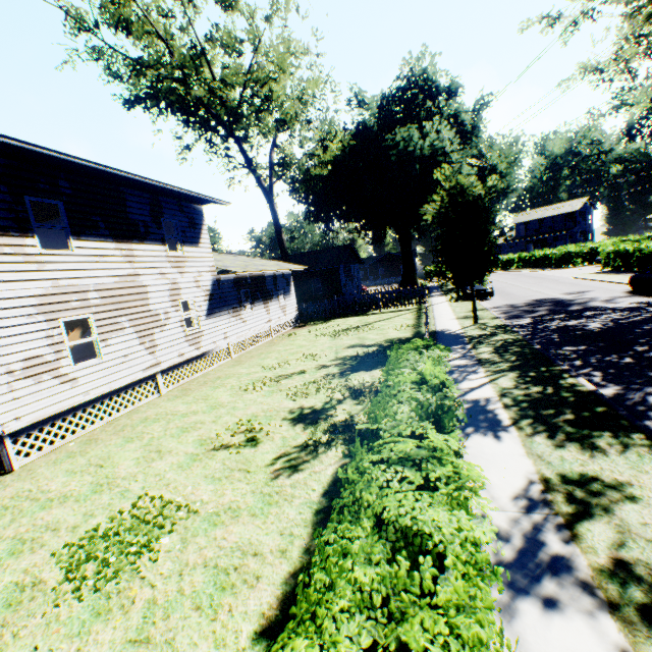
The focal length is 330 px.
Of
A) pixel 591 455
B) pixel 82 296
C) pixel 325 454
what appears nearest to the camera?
pixel 591 455

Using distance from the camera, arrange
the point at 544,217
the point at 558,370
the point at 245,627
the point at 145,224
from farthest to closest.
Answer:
the point at 544,217
the point at 145,224
the point at 558,370
the point at 245,627

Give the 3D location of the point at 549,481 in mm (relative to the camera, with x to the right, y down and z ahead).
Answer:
(3306, 2297, 4820)

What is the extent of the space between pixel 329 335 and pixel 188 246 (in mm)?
9151

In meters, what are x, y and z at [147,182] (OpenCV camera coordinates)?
(-6.47, -5.18, 11.80)

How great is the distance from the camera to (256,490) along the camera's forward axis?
233 inches

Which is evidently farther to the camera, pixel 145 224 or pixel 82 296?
pixel 145 224

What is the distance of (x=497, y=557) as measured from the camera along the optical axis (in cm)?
377

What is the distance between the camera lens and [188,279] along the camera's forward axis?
15031 mm

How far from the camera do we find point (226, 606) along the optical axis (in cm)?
381

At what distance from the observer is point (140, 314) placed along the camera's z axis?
12.3 m

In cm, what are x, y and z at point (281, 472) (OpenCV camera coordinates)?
(-86, 285, 635)

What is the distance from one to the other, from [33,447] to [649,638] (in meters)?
13.4

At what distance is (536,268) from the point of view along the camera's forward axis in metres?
45.2

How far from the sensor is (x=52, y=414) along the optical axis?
9.08 meters

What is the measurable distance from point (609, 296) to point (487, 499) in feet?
69.8

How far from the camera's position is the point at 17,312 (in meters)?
8.66

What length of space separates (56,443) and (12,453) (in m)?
1.06

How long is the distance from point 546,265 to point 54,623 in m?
53.2

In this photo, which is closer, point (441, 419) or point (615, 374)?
point (441, 419)

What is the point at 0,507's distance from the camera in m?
6.70

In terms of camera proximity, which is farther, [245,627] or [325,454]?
[325,454]

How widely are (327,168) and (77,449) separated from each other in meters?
32.0
